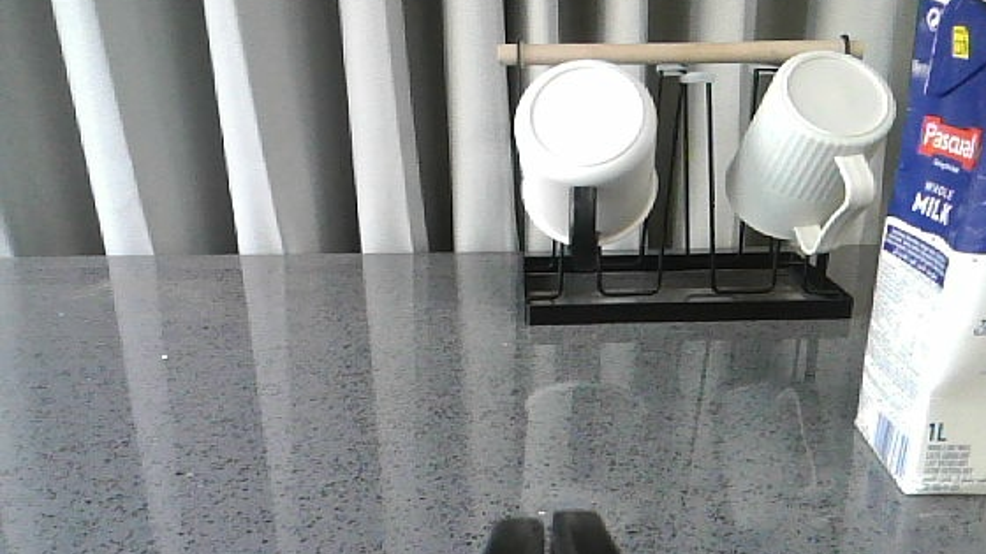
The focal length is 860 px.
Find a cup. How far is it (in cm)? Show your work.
Location: (800, 174)
Endpoints: (754, 119), (873, 176)
Apparent span = sqrt((873 - 754)^2 + (176 - 119)^2) = 132 px
Real span: about 8.3 cm
Distance = focal length * real span / apparent span = 860 * 8.3 / 132 = 54.1 cm
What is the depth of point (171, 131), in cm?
73.2
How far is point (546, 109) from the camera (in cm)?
52.0
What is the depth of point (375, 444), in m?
0.422
